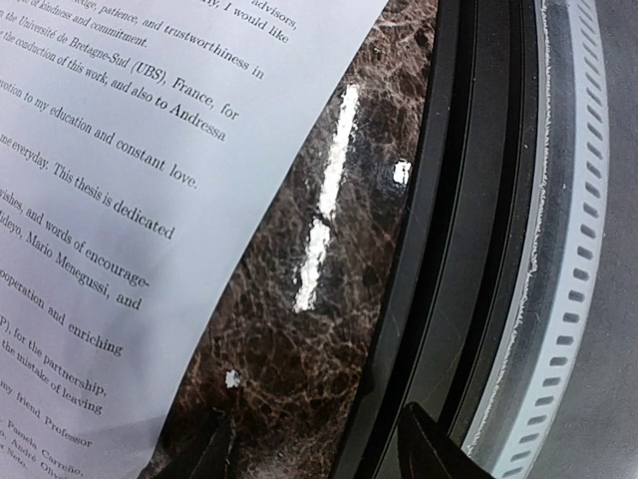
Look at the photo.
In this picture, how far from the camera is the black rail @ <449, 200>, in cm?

~11 cm

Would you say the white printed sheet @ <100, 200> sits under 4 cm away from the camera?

no

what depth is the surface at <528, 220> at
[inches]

~5 in

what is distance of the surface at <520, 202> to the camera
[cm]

~12 cm

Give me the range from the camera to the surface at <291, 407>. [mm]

~100 mm

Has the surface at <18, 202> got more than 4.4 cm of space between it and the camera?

yes

